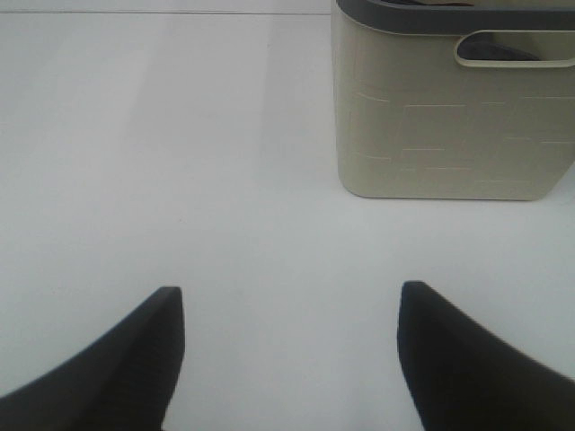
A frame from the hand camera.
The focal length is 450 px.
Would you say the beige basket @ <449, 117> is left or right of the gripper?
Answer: Right.
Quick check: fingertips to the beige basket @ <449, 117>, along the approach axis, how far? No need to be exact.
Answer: Approximately 25 cm.
